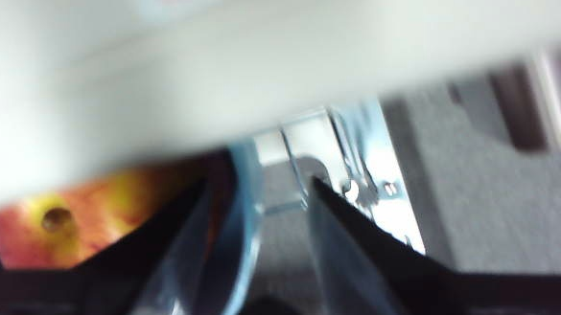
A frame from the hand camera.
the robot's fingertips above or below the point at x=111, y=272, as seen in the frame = above
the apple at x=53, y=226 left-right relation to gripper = left
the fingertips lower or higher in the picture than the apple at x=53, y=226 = higher
